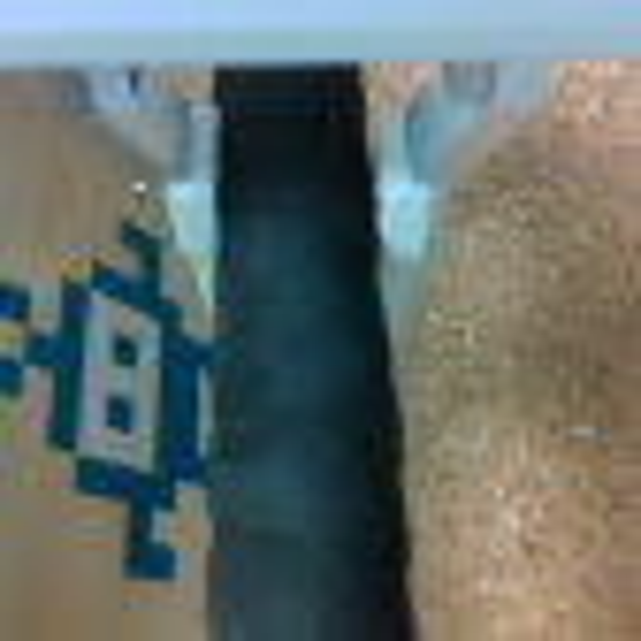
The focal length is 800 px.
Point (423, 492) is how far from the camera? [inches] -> about 10.0 in
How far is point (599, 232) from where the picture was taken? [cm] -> about 26.1 cm
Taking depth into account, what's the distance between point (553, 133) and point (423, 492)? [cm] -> about 12.8 cm
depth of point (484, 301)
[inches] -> about 10.5 in
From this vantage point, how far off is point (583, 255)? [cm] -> about 26.0 cm
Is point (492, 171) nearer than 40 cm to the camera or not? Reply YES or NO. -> YES
